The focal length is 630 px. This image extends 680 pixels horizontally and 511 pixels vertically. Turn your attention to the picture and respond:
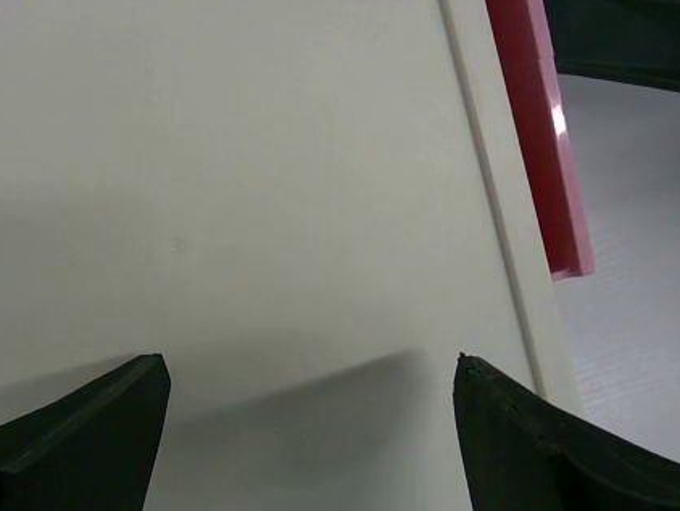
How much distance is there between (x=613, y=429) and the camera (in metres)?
0.350

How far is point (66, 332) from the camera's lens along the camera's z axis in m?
0.140

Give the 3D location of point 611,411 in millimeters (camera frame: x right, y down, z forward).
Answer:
(152, 87, 349)

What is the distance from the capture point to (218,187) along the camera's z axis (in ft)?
0.478

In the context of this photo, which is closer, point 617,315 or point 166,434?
point 166,434

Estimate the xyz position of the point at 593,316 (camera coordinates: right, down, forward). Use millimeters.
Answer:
(138, 33, 342)

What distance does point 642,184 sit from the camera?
1.121ft

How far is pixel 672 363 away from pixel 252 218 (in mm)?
301

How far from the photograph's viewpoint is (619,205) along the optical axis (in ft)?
1.115

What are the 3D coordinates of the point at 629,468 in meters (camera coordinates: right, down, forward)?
(0.037, 0.027, 0.079)

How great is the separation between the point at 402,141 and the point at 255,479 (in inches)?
3.53

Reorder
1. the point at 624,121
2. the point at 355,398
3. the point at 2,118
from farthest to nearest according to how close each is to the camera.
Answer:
the point at 624,121, the point at 355,398, the point at 2,118

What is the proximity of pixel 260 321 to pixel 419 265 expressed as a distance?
4.1 centimetres

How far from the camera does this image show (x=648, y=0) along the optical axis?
18.6cm

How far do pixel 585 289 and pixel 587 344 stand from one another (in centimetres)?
3.0

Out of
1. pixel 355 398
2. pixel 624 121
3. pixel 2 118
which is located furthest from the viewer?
pixel 624 121

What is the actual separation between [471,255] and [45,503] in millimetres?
109

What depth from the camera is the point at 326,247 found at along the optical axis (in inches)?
5.97

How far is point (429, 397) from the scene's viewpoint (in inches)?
6.26

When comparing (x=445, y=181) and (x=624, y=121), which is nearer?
(x=445, y=181)

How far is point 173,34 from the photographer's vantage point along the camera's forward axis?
14.1cm

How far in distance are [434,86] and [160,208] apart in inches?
2.78
